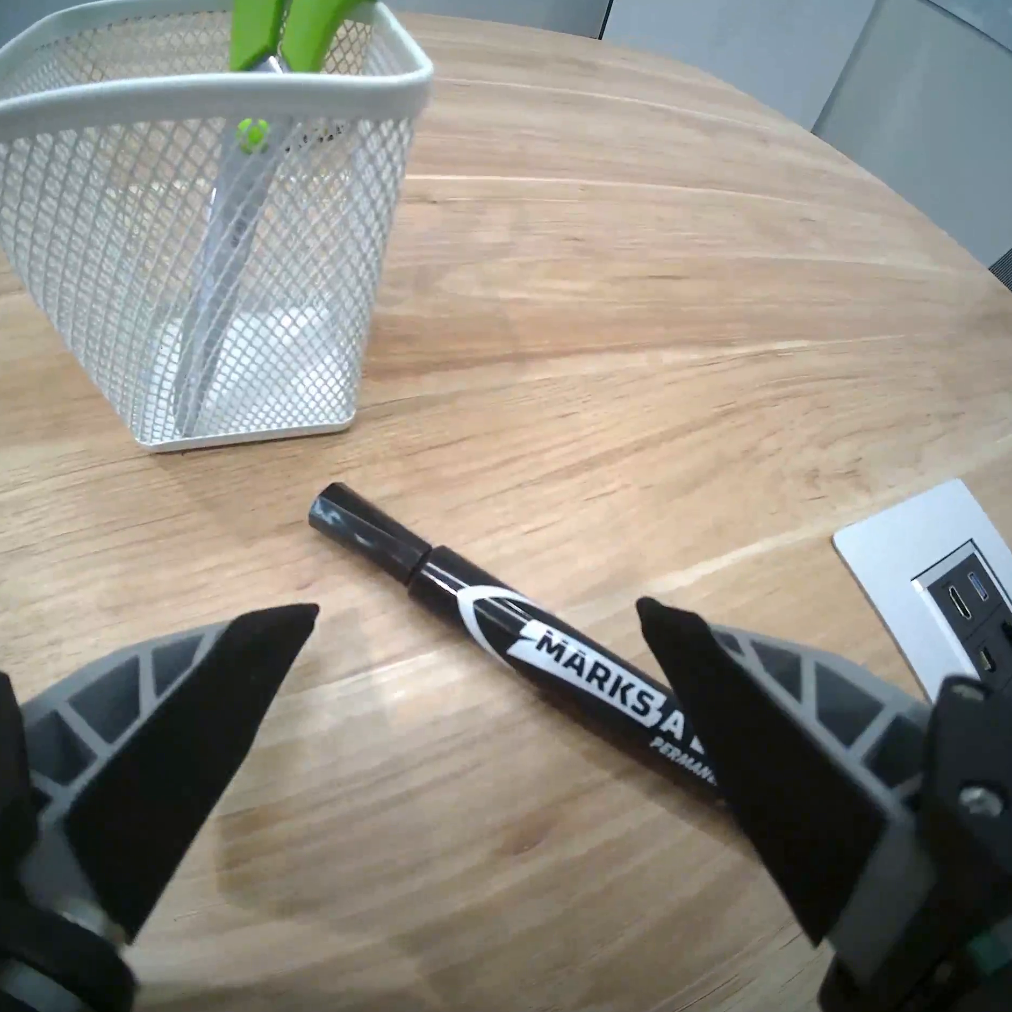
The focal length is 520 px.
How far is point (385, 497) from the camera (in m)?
0.165
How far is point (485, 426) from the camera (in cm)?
19.1
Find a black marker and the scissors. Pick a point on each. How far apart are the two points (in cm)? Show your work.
Black marker: pixel (518, 632), depth ≈ 12.9 cm
Scissors: pixel (280, 40), depth ≈ 12.6 cm
Gap in the image plane ≈ 17.2 cm
Depth gap = 12.9 − 12.6 = 0.3 cm
Distance = √(gap in the image plane² + depth gap²) = √(17.2² + 0.3²) = 17.2 cm
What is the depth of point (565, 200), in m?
0.312
